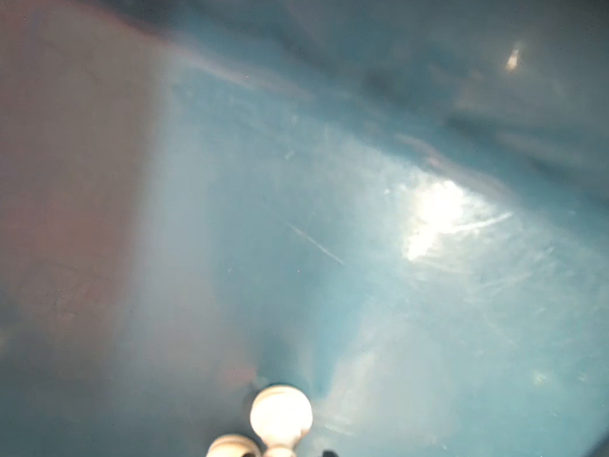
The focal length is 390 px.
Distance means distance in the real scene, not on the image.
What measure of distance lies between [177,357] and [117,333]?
0.052 feet

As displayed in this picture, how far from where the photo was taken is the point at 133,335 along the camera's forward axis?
9.5cm

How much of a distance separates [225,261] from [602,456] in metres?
0.115

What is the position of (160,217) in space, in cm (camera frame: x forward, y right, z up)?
(8.4, -3.1, 0.2)

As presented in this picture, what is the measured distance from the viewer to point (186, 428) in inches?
4.20

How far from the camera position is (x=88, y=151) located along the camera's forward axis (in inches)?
3.09

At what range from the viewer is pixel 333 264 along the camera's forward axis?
0.289ft

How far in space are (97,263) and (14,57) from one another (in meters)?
0.041

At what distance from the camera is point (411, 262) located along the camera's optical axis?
88 millimetres

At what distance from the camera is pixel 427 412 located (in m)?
0.105

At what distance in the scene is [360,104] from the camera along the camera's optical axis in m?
0.074

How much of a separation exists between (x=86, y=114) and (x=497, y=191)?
0.270 ft

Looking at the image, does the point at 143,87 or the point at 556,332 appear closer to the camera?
the point at 143,87

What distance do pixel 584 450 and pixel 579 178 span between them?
0.077 meters

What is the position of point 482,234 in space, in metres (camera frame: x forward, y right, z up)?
(0.086, 0.037, -0.002)

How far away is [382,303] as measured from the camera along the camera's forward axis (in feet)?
0.302

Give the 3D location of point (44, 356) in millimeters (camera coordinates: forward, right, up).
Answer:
(97, -68, -31)

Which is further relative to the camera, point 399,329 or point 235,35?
point 399,329

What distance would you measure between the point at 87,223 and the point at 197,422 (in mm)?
59

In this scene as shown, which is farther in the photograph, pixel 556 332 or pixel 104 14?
pixel 556 332

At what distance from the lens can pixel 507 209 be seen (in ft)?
0.273
